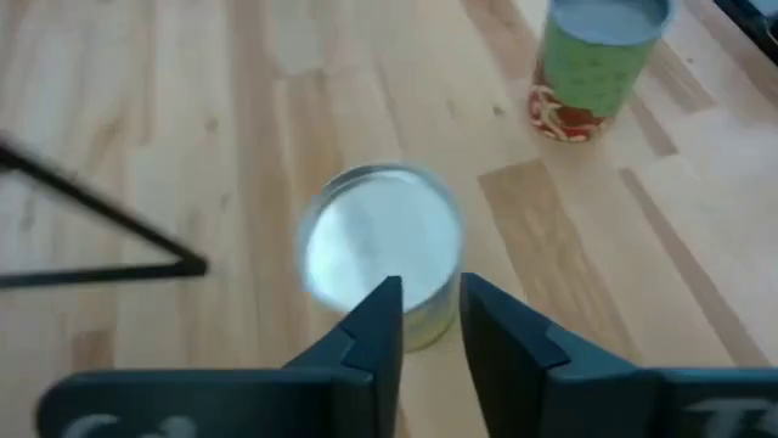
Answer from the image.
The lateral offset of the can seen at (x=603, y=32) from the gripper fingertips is 10 cm right.
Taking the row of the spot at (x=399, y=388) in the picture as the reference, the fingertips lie above it.
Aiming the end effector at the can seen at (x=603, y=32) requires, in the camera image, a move up.
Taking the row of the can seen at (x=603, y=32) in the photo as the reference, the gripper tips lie below it.
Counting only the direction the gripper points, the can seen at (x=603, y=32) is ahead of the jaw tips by 14 cm.
